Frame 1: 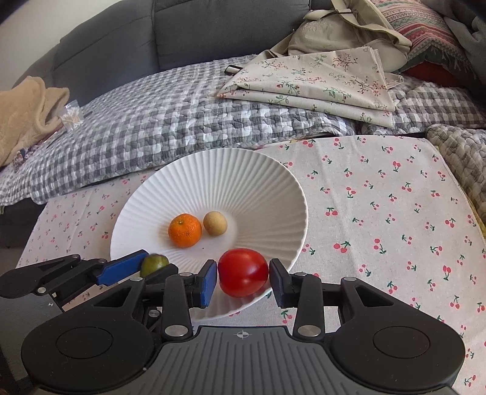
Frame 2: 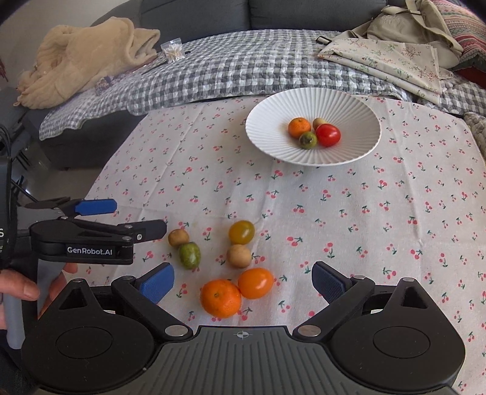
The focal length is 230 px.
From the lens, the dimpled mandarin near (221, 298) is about 20.9 centimeters away.
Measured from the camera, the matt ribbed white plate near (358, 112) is 32.1 centimeters away.
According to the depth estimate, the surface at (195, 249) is 26.5 centimeters from the camera.
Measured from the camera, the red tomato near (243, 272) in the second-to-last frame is 12.7 centimeters away.
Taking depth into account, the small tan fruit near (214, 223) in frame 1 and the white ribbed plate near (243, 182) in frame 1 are 6.2 centimeters apart.
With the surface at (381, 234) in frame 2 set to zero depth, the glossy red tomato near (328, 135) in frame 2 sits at 7.3 centimeters.
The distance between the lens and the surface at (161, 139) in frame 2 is 45.2 centimeters.
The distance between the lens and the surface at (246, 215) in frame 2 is 29.4 centimeters.
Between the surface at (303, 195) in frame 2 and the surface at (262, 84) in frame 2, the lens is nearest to the surface at (303, 195) in frame 2.
